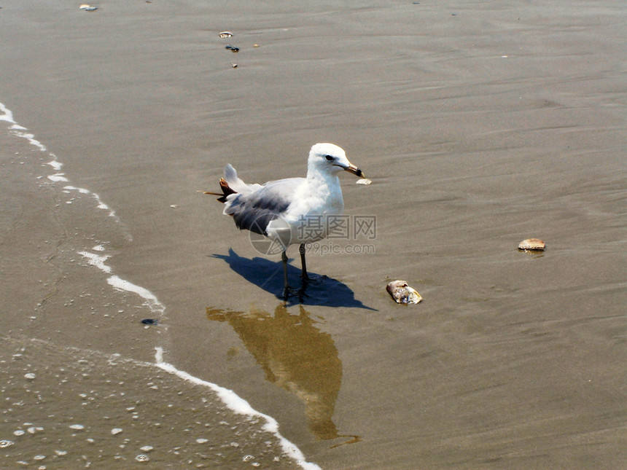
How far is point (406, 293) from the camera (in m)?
4.76
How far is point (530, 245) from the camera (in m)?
5.27
